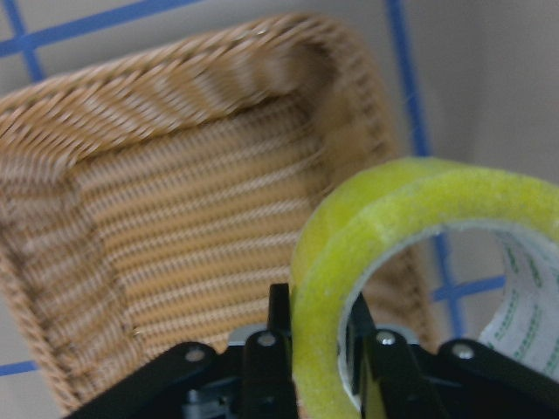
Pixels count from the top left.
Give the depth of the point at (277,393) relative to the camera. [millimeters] 88 mm
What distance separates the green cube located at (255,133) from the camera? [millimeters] not in the image
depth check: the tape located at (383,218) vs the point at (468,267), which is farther the point at (468,267)
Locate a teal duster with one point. can't see any teal duster
